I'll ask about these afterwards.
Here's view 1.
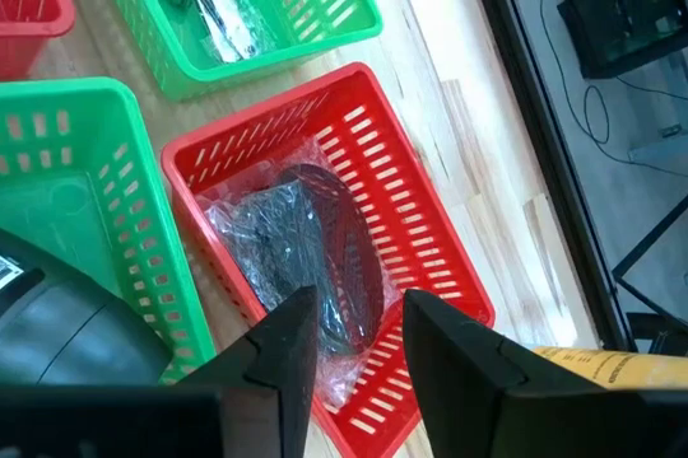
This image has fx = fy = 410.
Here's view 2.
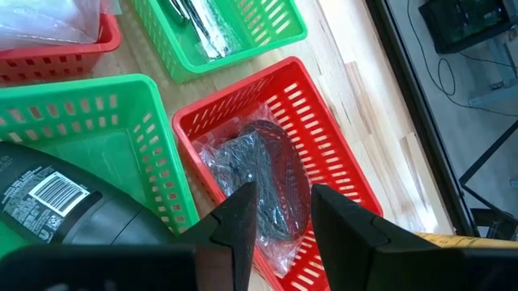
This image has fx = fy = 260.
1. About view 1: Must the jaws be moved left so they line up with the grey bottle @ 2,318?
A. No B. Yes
B.
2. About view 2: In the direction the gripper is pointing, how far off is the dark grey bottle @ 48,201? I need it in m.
0.016 m
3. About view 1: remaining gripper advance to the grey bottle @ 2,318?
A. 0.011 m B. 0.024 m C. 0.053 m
A.
